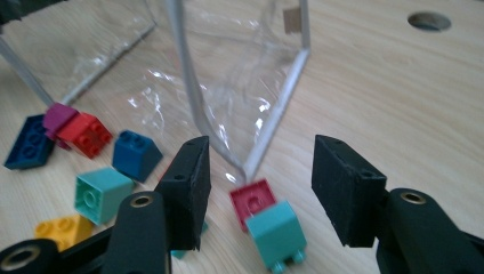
(1) In the camera's frame, what displacement brings the red studded block at (x=85, y=134) to where the teal building block at (x=273, y=225) is? Give left/right, up/down and forward/back. Report lengths in centimetres.
Solution: right 16.4 / down 5.8 / back 7.2
(2) Check this for me: is the red studded block at (x=85, y=134) wider than 1.8 cm? Return a boolean.
Solution: True
